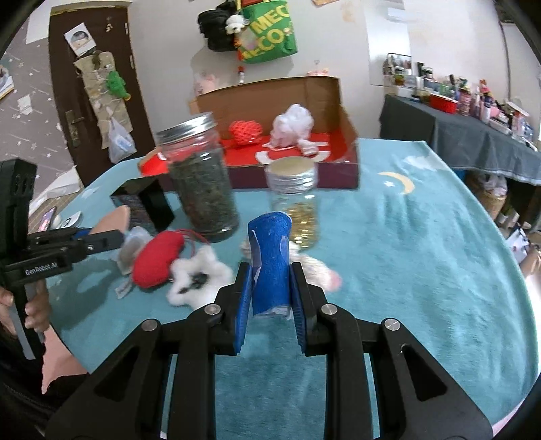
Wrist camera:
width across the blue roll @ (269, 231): 0.02 m
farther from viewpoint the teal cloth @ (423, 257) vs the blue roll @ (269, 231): the teal cloth
